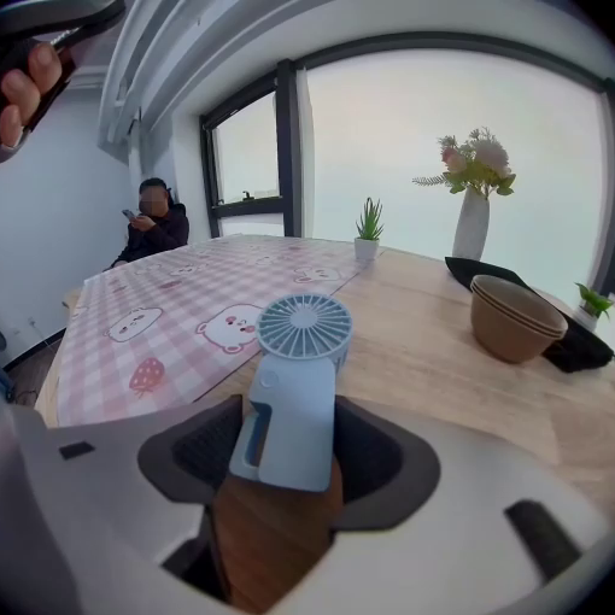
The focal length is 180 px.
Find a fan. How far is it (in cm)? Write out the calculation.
Position in the image: (300, 362)
Edge pixels: (252, 381), (334, 397)
Size in pixels = √((334 - 252)² + (397 - 381)²) = 84 px
Actual size ≈ 4.5 cm
Depth = focal length · actual size / size in pixels = 180 · 4.5 / 84 = 9.6 cm
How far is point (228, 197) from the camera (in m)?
1.42
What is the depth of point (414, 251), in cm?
77.0
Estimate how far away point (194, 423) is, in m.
0.06
